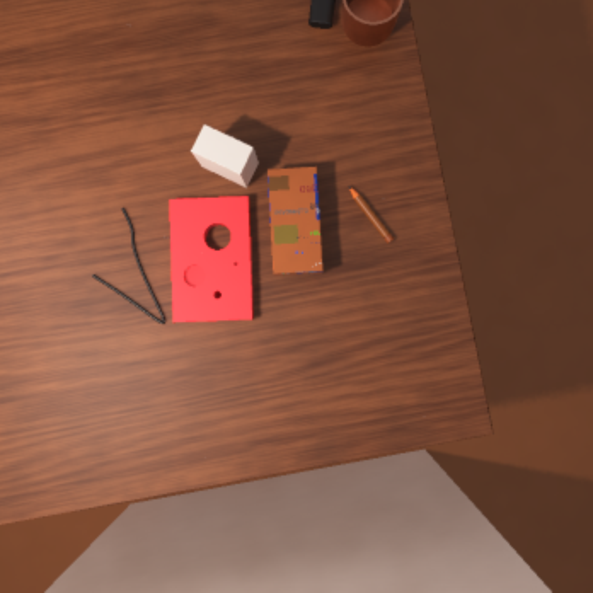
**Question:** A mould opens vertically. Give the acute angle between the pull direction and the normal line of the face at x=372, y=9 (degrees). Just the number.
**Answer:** 0

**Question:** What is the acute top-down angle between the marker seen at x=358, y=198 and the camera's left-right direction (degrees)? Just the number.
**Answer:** 53

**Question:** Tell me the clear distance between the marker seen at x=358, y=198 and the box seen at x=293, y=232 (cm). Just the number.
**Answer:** 4.3

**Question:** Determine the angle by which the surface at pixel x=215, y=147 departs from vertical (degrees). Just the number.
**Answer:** 90

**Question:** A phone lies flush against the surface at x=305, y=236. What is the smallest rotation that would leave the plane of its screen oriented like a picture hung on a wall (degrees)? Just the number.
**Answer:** 90

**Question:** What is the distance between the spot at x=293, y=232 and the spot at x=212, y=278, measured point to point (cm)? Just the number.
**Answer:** 12.8

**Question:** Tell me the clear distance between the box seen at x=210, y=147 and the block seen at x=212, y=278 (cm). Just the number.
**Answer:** 1.5

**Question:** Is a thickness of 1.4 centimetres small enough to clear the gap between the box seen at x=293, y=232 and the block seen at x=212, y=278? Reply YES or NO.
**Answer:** YES.

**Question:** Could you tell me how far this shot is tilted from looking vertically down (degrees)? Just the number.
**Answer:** 2

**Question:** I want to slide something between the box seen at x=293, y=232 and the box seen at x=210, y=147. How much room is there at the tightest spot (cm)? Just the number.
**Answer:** 2.1

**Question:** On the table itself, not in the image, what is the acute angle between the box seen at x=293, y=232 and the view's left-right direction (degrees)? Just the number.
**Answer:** 87

